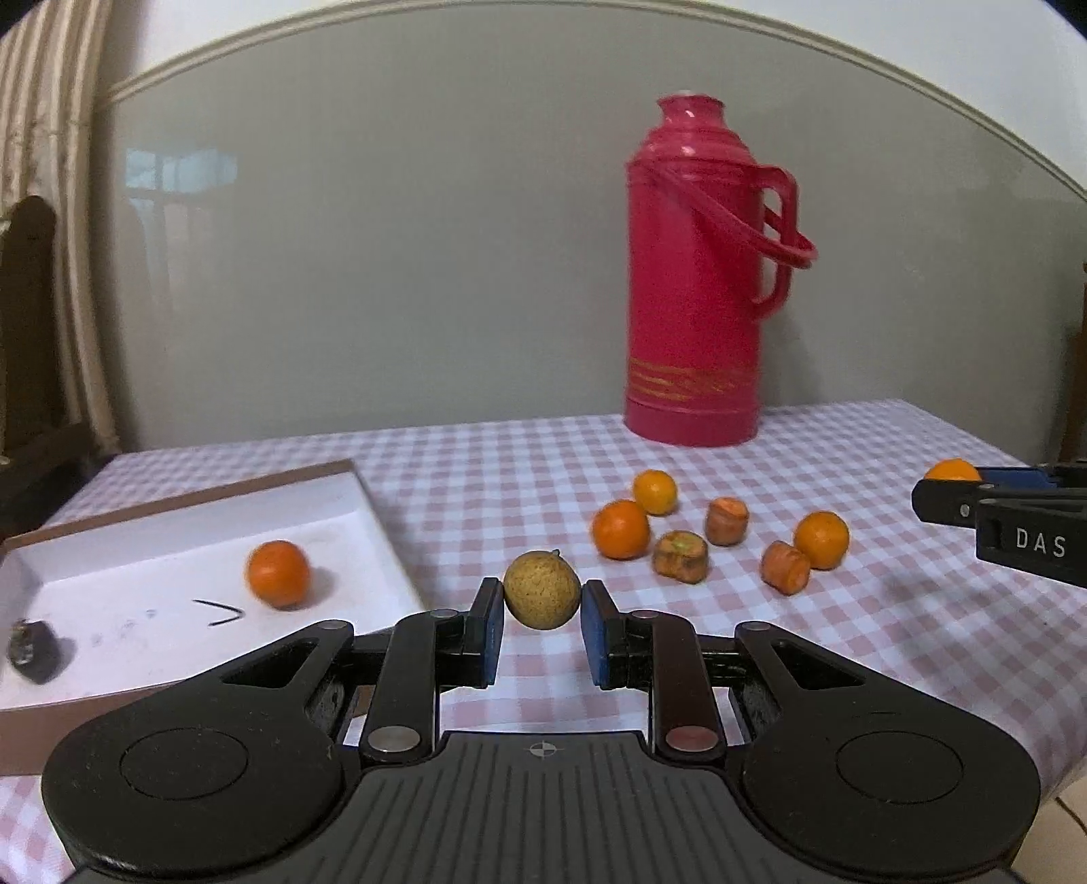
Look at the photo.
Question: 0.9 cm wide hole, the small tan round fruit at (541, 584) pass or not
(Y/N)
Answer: N

